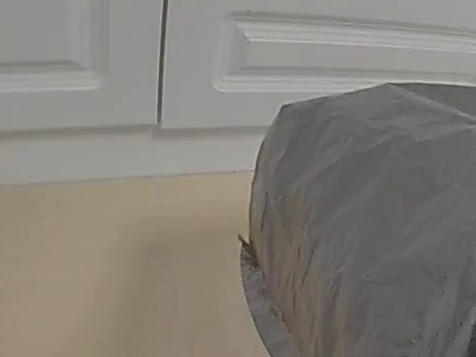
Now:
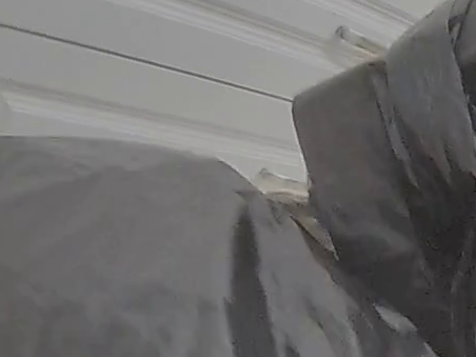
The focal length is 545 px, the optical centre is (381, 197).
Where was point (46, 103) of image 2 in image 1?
[283, 28]
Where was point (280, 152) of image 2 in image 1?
out of view
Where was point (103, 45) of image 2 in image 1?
out of view
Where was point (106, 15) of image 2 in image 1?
out of view
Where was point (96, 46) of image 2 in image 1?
out of view
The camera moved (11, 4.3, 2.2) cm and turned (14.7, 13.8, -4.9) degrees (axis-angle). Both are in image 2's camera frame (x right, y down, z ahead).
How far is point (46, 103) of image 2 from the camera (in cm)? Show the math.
In image 1: (283, 28)
Lens distortion: too large to triangulate
Depth by eye: about 44.7 cm
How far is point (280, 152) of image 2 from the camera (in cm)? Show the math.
In image 1: out of view, so can't triangulate
Depth by eye: about 61.1 cm
